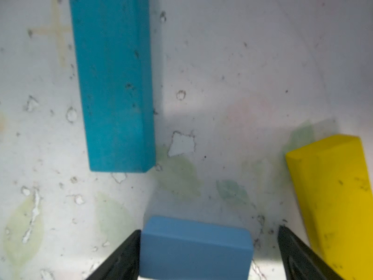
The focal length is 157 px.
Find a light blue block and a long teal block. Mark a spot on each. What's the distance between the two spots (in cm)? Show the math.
Light blue block: pixel (193, 250), depth ≈ 8.2 cm
Long teal block: pixel (116, 84), depth ≈ 6.8 cm
Gap in the image plane ≈ 8.2 cm
Depth gap = 8.2 - 6.8 = 1.4 cm
Total distance = √(gap in the image plane² + depth gap²) = √(8.2² + 1.4²) = 8.3 cm
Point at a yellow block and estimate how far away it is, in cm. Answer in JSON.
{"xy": [337, 206], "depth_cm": 7.5}
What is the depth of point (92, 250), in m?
0.102
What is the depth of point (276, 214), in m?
0.092
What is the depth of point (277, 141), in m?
0.084
